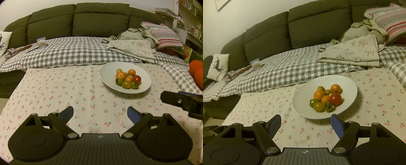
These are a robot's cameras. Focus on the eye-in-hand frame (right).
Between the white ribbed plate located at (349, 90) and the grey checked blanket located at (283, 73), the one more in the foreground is the white ribbed plate.
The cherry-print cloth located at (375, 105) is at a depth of 28cm.
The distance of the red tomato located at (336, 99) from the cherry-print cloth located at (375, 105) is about 12cm.
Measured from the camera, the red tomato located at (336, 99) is 31cm away.
